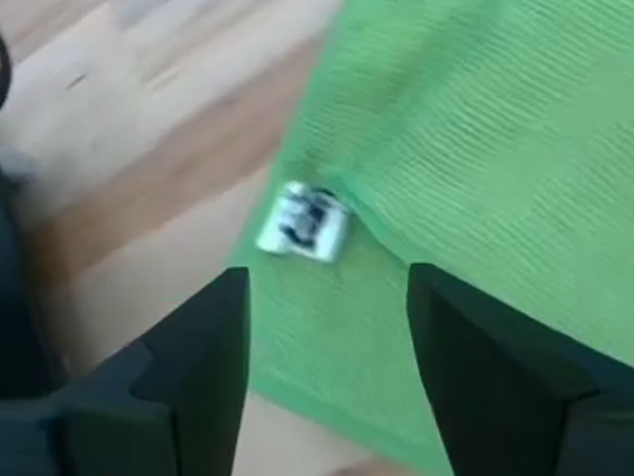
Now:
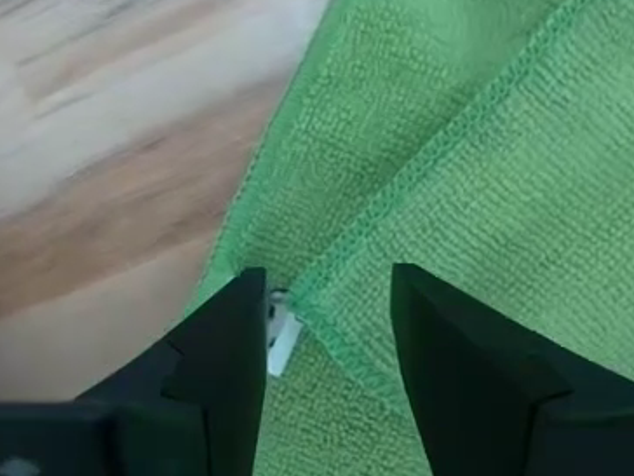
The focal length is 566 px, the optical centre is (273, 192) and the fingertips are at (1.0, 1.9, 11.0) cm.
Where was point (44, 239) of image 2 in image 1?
[148, 183]
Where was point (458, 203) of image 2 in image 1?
[469, 98]
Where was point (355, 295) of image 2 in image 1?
[392, 186]
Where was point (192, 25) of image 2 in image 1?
[259, 10]
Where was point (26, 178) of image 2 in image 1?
[138, 140]
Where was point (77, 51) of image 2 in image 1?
[178, 41]
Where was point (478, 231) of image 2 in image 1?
[488, 118]
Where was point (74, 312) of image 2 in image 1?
[169, 239]
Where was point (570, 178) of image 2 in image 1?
[562, 64]
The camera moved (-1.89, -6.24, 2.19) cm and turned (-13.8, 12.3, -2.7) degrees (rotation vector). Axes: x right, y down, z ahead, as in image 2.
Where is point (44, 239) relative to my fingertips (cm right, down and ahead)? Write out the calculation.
In image 1: (148, 183)
Lens distortion: small
Without the rotation = (148, 183) rotated by (13.8, -12.3, 2.7) degrees = (8, 27)
Disparity in y = 27 - 239 = -212 px
Pixels from centre = 27 - 192 = -165 px
Depth = (focal length · move down - pixels from centre · move ahead) / disparity = (566 · (-6.24) - (-165) · 2.19) / (-212) = (-3531.84 - (-361.35)) / (-212) = -3170.49 / (-212) = 15.0 cm
Right of the camera = (x - centre x) · depth / focal length = (44 - 273) · 15.0 / 566 = -6.1 cm
Down from the camera = (y - centre y) · depth / focal length = (239 - 192) · 15.0 / 566 = 1.2 cm
From the fingertips = (right, down, depth) - fingertips = (-6.1, 1.2, 15.0) - (1.0, 1.9, 11.0) = (-7.1, -0.7, 4.0) cm
Would closing now pinch that exact spot? no
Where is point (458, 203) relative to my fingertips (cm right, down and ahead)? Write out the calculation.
In image 1: (469, 98)
Lens distortion: small
Without the rotation = (469, 98) rotated by (13.8, -12.3, 2.7) degrees = (356, -35)
Disparity in y = -35 - 203 = -238 px
Pixels from centre = -35 - 192 = -227 px
Depth = (focal length · move down - pixels from centre · move ahead) / disparity = (566 · (-6.24) - (-227) · 2.19) / (-238) = (-3531.84 - (-497.13)) / (-238) = -3034.71 / (-238) = 12.8 cm
Right of the camera = (x - centre x) · depth / focal length = (458 - 273) · 12.8 / 566 = 4.2 cm
Down from the camera = (y - centre y) · depth / focal length = (203 - 192) · 12.8 / 566 = 0.2 cm
From the fingertips = (right, down, depth) - fingertips = (4.2, 0.2, 12.8) - (1.0, 1.9, 11.0) = (3.2, -1.7, 1.8) cm
Would closing now pinch that exact spot? no
